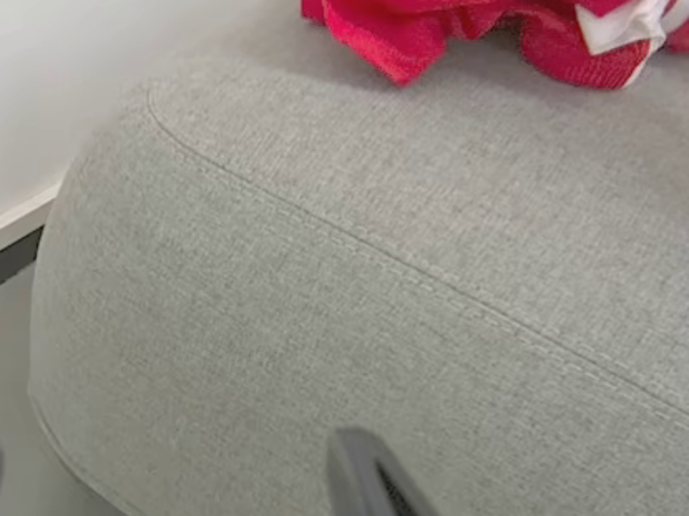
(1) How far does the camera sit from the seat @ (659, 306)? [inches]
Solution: roughly 13.6 inches
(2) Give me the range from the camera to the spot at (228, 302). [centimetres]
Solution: roughly 36.3 centimetres
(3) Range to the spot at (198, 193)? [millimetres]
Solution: roughly 371 millimetres
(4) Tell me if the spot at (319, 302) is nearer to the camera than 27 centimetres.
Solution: no
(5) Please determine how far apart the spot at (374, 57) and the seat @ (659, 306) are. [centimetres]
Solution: roughly 16.0 centimetres
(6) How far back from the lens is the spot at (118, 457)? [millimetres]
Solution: roughly 430 millimetres
